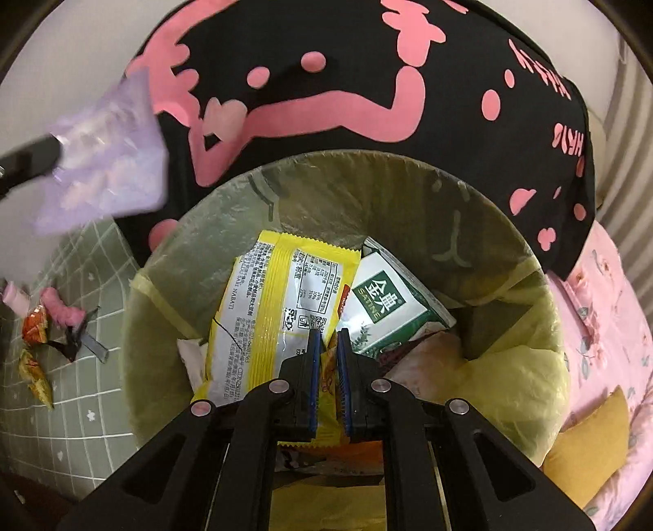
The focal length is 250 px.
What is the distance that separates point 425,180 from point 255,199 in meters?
0.10

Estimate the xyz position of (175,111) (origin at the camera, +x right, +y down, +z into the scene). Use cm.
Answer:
(-14.9, -16.0, 17.6)

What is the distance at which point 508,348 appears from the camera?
0.09 m

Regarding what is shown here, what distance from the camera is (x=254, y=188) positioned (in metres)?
0.15

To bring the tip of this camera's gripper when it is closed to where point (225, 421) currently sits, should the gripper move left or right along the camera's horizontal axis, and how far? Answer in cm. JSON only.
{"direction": "left", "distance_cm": 3.3}

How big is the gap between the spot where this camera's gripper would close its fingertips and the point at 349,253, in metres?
0.05

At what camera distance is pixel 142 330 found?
114 mm

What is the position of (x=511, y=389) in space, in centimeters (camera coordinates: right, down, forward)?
(7.5, 4.7, 7.4)

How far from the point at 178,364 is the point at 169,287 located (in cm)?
5.1

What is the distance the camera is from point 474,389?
0.317ft

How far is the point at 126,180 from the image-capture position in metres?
0.17

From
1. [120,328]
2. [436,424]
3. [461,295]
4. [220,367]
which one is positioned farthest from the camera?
[120,328]

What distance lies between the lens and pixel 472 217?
0.380ft

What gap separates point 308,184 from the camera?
0.497ft

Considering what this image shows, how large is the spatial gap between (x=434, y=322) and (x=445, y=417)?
9.0 cm

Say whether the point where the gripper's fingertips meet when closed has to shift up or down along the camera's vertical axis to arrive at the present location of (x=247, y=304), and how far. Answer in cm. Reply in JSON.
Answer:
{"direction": "up", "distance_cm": 2.0}

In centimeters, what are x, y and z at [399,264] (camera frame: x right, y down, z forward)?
(4.8, -0.6, 16.2)

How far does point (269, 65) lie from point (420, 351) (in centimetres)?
23.3

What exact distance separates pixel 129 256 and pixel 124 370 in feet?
0.64

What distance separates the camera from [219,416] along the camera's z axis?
0.07 metres

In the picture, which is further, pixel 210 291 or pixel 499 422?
pixel 210 291

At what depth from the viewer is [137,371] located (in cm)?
10.3

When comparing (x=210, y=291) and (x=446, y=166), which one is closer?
(x=210, y=291)

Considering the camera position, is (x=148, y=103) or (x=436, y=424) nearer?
(x=436, y=424)

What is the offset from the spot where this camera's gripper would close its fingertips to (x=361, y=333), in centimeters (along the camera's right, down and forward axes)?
(1.9, -0.2, 1.3)

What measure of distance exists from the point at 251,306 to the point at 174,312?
59 mm

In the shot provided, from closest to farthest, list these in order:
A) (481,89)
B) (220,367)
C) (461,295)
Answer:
1. (220,367)
2. (461,295)
3. (481,89)
